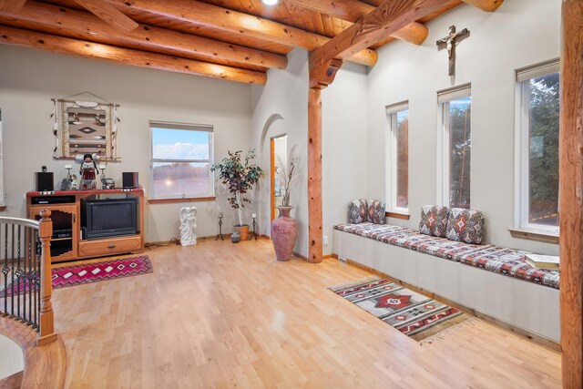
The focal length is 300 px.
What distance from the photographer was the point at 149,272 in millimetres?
3889

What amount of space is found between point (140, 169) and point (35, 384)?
3.97 m

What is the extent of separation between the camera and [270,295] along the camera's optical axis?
3.12m

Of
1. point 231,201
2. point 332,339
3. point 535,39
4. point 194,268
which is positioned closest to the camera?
point 332,339

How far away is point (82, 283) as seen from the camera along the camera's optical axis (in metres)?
3.50

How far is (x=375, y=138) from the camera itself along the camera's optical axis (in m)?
4.64

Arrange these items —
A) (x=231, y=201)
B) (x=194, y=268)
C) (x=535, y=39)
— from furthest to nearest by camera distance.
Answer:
(x=231, y=201)
(x=194, y=268)
(x=535, y=39)

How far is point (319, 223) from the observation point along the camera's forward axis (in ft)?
14.0

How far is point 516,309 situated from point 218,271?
313 centimetres

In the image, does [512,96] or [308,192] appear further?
[308,192]

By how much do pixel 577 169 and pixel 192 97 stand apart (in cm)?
547

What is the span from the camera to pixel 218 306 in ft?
9.44

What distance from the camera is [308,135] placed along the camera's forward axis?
168 inches

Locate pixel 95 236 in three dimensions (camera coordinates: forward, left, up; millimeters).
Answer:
(4484, 2897, -618)

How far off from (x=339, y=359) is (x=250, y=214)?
14.3ft

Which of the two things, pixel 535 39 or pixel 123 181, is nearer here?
pixel 535 39

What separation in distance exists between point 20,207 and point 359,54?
544cm

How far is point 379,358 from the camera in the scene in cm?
205

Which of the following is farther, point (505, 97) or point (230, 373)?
point (505, 97)

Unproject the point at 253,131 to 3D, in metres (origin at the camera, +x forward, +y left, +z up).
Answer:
(6.12, 0.76, 1.27)

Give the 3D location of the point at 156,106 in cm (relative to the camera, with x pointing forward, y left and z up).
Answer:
(533, 237, 155)

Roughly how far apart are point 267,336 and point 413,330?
115 cm

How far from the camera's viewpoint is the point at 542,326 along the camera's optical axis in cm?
218
